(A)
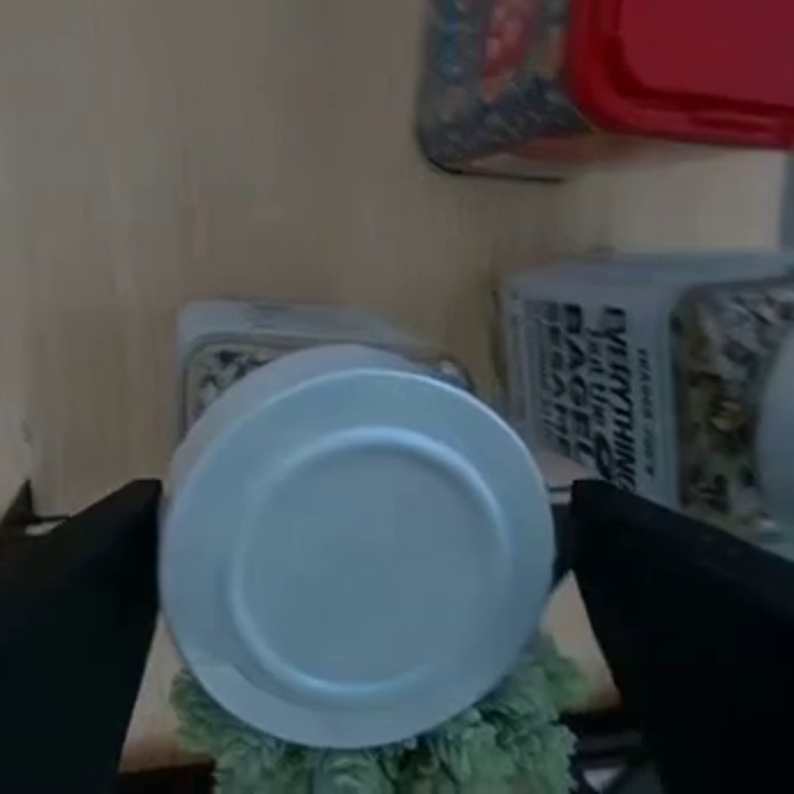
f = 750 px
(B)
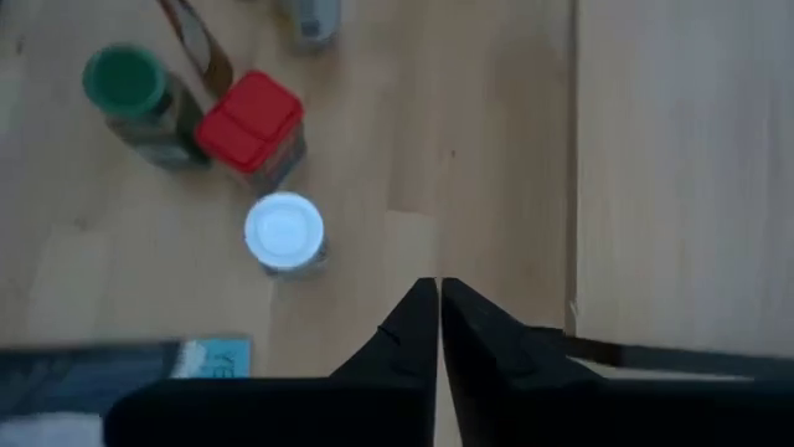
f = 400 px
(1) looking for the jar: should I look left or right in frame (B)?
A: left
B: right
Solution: A
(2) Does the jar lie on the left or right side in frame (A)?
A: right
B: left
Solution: A
